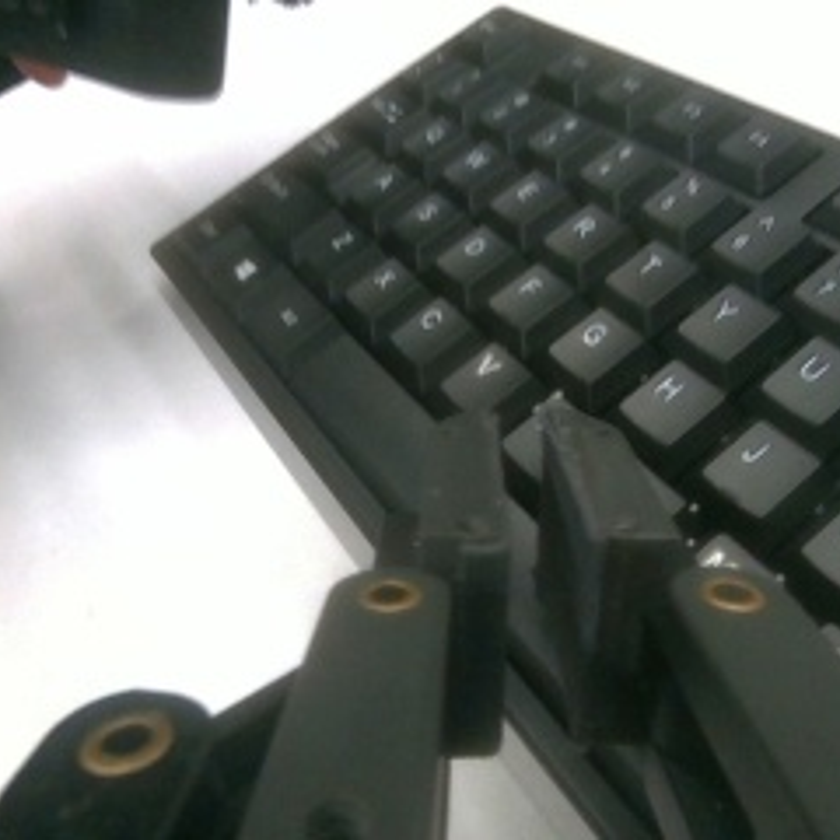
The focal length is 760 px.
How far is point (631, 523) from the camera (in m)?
0.075
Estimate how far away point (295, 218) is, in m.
0.191
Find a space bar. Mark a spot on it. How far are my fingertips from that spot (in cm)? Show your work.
Where the fingertips would meet: at (510, 464), depth ≈ 11.2 cm
Space bar: at (376, 425), depth ≈ 14.7 cm
Ahead = object depth − fingertip depth = 14.7 − 11.2 = 3.5 cm
Right of the fingertips ≈ -2.3 cm
Down from the fingertips ≈ -0.5 cm
Straight-line distance = √(ahead² + right² + down²) = √(3.5² + (-2.3)² + (-0.5)²) = 4.2 cm
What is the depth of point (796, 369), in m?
0.126
